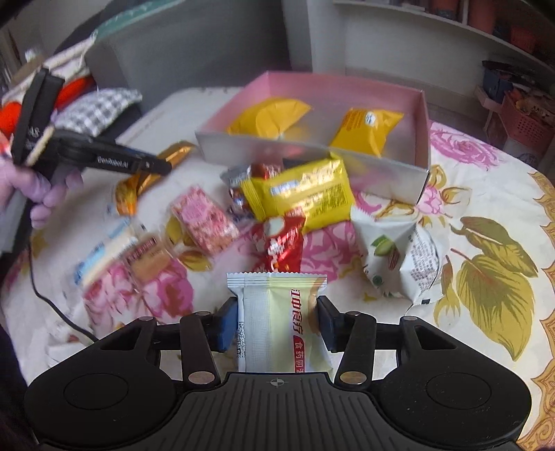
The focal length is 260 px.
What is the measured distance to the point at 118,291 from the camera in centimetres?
21.7

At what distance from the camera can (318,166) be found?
0.676 feet

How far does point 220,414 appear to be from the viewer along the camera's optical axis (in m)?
0.045

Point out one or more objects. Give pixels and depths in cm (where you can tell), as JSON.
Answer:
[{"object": "white nut packet", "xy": [399, 257], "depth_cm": 15.2}, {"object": "red wrapper", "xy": [281, 243], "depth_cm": 17.8}, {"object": "yellow packet", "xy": [301, 194], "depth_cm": 20.3}, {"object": "black cable", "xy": [56, 306]}, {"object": "gold bar", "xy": [139, 184], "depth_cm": 26.8}, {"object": "pink packet", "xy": [204, 222], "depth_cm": 21.9}]

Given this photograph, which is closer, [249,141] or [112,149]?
[112,149]

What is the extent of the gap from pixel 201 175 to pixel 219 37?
2.045 ft

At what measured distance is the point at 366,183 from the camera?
0.230m

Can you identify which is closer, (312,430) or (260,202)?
(312,430)

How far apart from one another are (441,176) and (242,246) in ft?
0.763

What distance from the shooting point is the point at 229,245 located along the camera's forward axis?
22.9 cm

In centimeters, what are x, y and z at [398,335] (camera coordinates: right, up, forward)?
(4.4, -3.5, 8.4)

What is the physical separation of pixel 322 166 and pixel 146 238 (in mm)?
173

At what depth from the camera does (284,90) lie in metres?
0.371

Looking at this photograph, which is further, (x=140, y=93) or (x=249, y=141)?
(x=140, y=93)

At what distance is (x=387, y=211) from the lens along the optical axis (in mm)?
228

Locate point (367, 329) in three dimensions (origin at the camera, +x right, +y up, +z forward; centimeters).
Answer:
(3.1, -3.1, 8.2)

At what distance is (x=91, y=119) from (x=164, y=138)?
0.715 ft

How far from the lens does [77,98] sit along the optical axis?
0.458 meters
